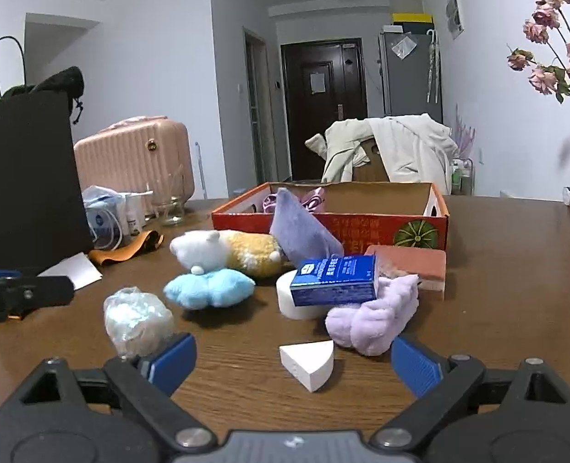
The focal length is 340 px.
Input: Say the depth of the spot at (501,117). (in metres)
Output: 1.386 metres
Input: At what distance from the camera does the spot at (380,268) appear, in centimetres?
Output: 34.3 centimetres
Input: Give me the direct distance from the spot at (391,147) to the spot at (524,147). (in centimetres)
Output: 60.1 centimetres
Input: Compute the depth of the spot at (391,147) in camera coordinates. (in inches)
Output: 49.2 inches
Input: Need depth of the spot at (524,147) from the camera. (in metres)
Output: 1.147 metres
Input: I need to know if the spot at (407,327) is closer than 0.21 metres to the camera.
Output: no
